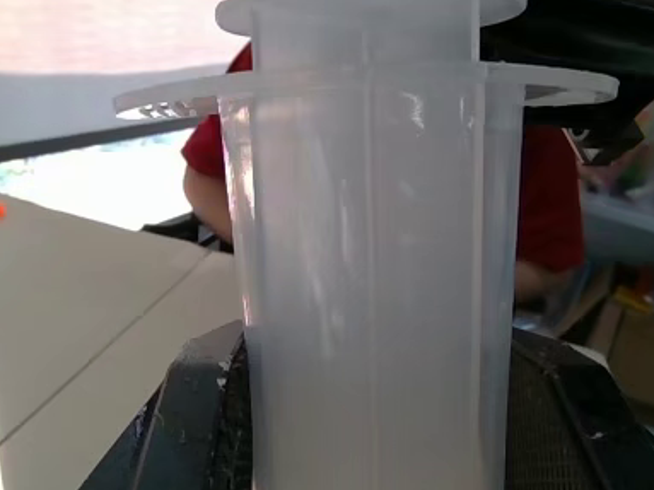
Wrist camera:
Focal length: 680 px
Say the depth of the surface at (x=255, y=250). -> 3.3 in
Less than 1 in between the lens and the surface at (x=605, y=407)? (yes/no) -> no
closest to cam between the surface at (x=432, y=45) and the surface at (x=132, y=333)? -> the surface at (x=432, y=45)
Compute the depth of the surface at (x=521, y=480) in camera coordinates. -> 3.3 in
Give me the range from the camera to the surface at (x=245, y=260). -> 3.4 in
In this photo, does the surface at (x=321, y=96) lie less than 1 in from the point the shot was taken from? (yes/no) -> no
